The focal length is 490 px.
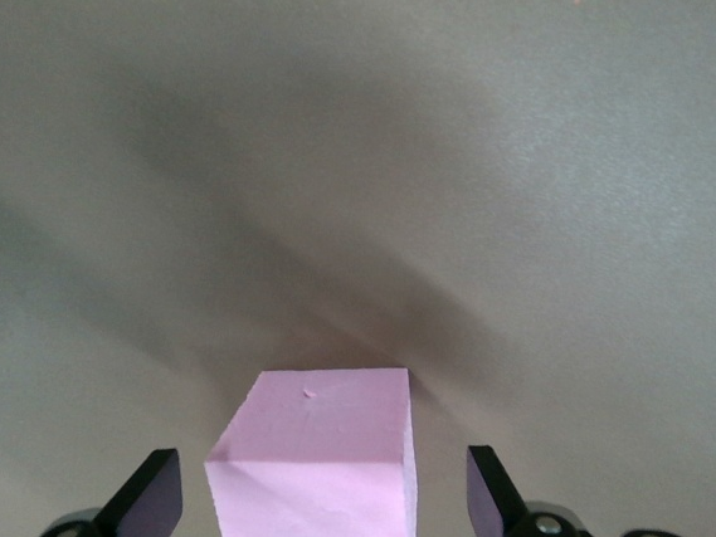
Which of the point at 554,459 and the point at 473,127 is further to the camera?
the point at 554,459

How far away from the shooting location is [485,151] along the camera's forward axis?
0.551ft

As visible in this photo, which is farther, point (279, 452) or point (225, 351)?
point (225, 351)

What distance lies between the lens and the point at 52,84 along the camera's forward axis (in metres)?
0.18

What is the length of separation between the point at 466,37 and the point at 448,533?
0.668 feet

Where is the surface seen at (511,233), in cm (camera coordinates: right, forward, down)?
(5.5, 17.4, -1.3)

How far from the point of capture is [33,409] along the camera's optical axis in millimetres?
229

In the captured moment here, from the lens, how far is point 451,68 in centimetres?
16.2

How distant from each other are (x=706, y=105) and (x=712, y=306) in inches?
2.74

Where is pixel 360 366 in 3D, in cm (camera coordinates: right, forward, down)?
(0.1, 19.8, 4.0)

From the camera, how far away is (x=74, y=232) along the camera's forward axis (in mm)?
199

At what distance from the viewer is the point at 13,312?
21.4 cm

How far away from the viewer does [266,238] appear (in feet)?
0.62

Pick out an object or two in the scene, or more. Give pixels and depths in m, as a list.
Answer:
- pink cube (321, 478): 0.142 m

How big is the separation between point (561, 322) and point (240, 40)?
6.04 inches

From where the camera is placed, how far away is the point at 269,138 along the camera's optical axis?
17.7 cm

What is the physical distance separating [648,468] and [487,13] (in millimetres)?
183

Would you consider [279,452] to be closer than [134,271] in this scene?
Yes
